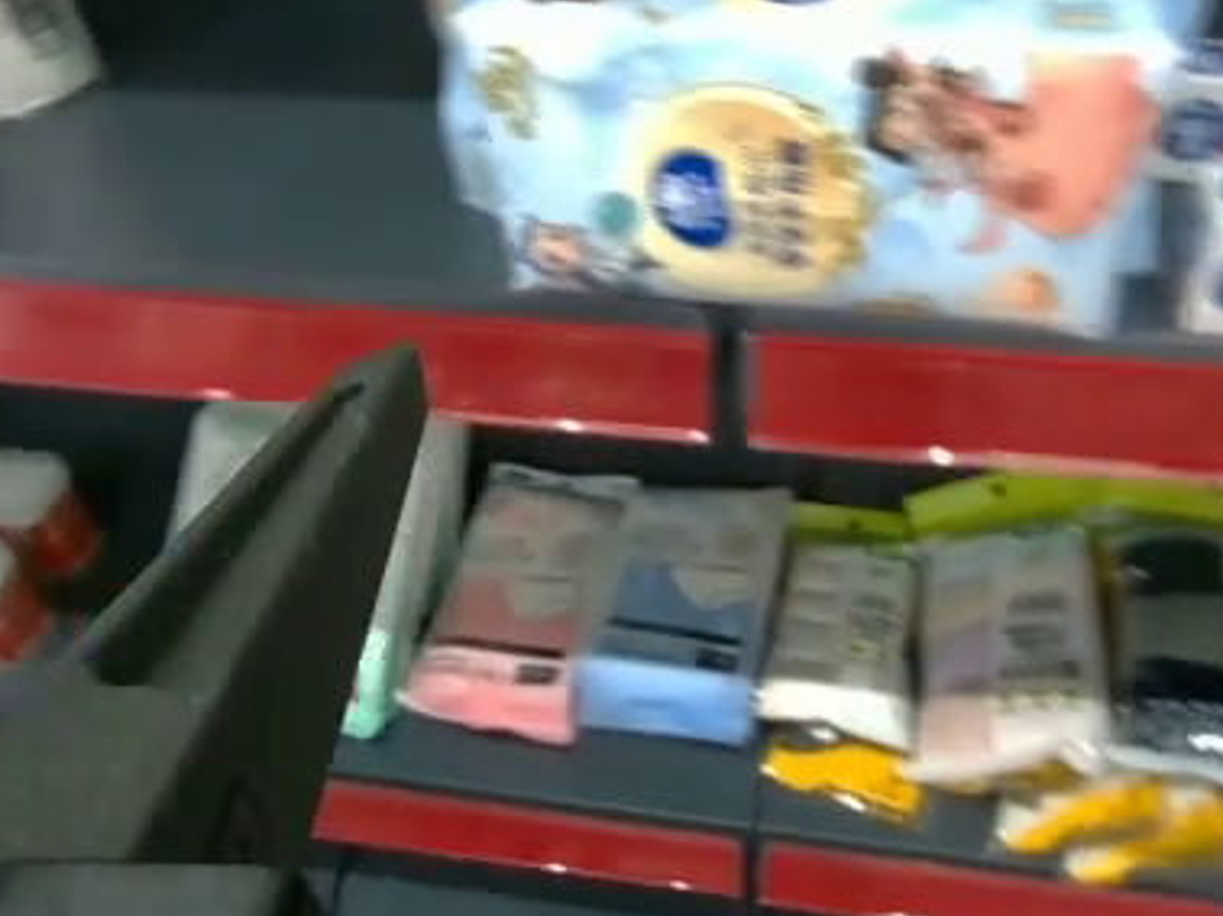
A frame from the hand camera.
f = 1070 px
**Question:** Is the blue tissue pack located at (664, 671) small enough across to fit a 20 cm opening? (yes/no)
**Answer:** Yes

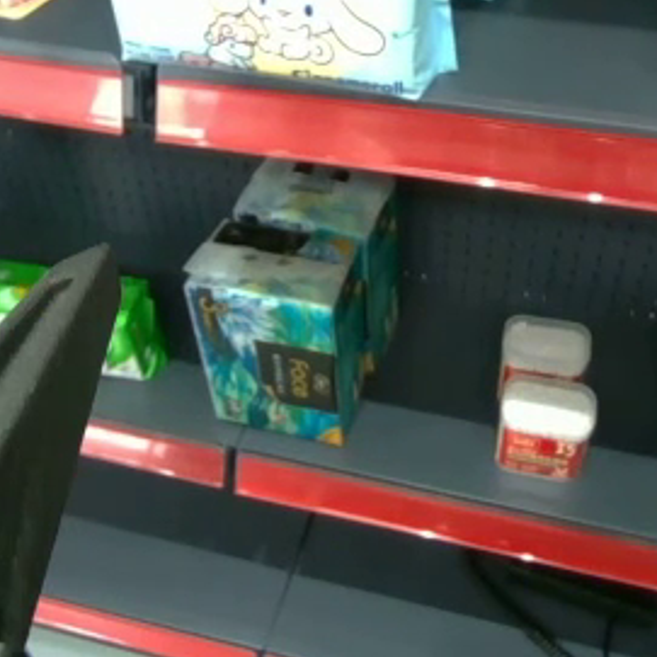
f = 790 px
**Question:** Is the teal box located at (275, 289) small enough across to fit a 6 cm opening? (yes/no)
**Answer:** No

